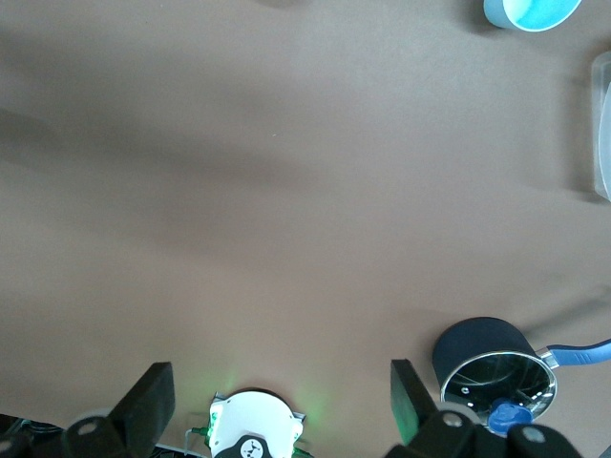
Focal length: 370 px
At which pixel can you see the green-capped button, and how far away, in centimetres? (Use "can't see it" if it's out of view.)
can't see it
If I drew a straight line from the point at (x=290, y=85) to the point at (x=296, y=106), how long would it be? Round it. Tell me briefly.
Around 3 cm, point to point.
I need to know if the point at (x=125, y=168) is closer than 34 cm to the camera.
No.
